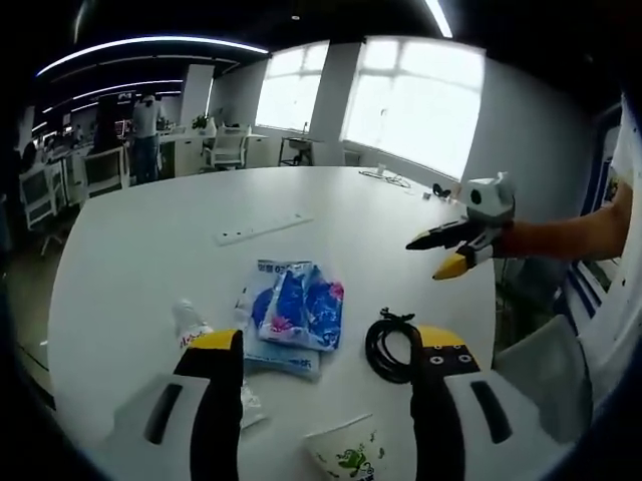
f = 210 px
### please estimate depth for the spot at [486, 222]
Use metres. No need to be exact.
It's about 0.27 m away.

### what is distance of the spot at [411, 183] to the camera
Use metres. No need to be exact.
It's 1.70 m away.

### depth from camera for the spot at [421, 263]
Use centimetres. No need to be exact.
The depth is 52 cm.

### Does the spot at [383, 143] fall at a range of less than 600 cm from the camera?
yes

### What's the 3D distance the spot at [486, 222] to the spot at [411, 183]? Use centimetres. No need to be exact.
Roughly 158 cm in a straight line.

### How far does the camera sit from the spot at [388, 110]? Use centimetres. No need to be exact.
Maybe 228 cm.

